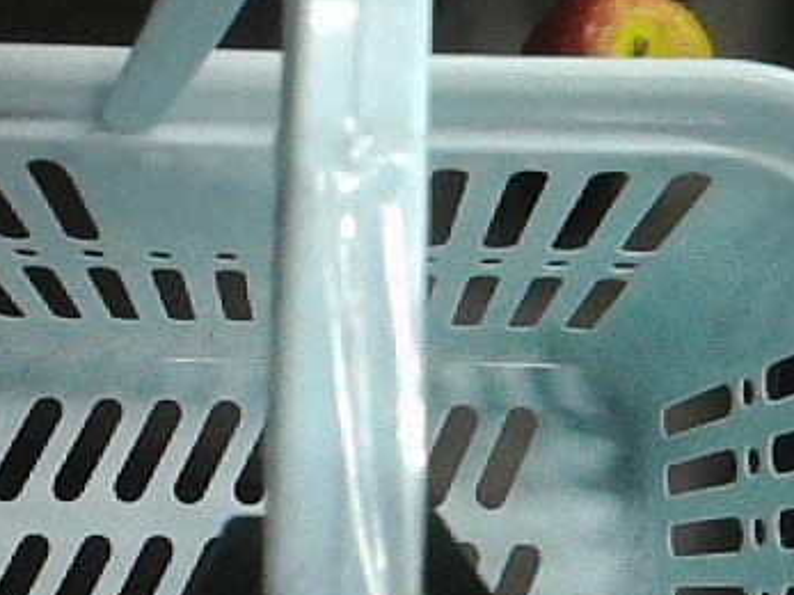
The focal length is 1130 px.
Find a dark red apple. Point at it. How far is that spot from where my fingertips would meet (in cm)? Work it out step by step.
Where the fingertips would meet: pixel (337, 594), depth ~ 12.0 cm
Dark red apple: pixel (616, 17), depth ~ 43.6 cm
Forward = object depth - fingertip depth = 43.6 - 12.0 = 31.6 cm
Right of the fingertips ~ 10.8 cm
Down from the fingertips ~ -14.4 cm
Distance = sqrt(forward**2 + right**2 + down**2) = sqrt(31.6**2 + 10.8**2 + (-14.4)**2) = 36.4 cm
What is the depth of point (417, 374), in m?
0.097
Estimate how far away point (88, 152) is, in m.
0.228
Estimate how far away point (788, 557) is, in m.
0.256
